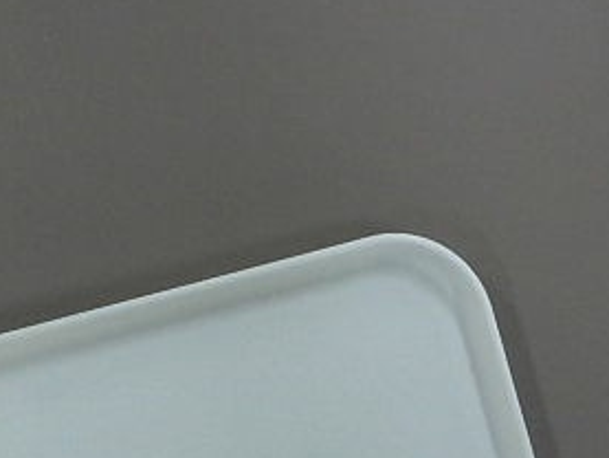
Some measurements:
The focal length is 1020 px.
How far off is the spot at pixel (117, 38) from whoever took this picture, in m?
0.365
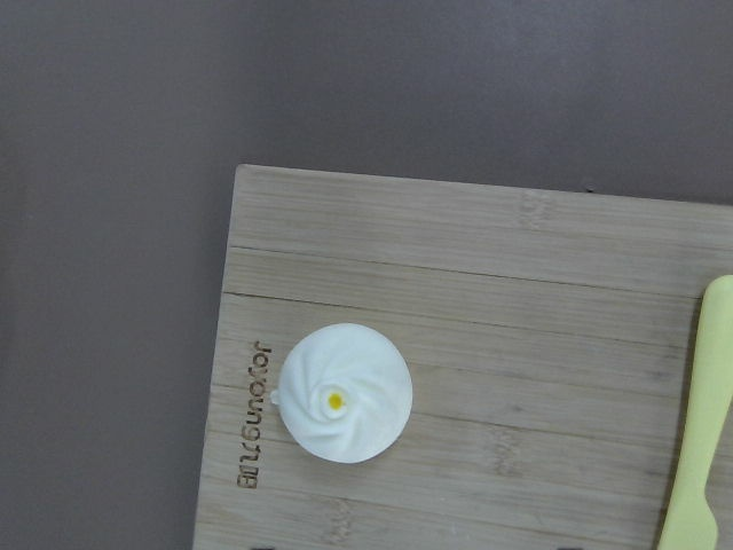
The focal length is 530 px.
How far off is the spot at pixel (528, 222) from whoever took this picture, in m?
0.247
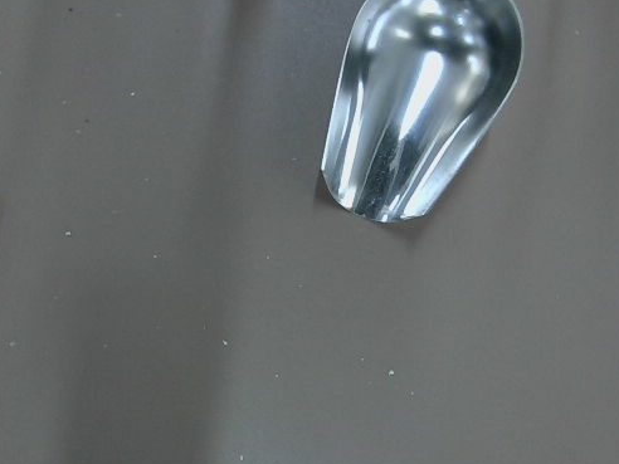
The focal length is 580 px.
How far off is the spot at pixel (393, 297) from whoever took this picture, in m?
0.352
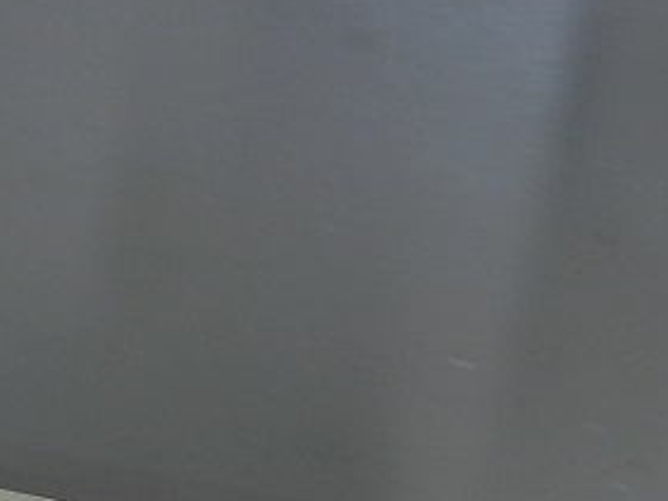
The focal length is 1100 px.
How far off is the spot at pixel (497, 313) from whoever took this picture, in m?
0.346
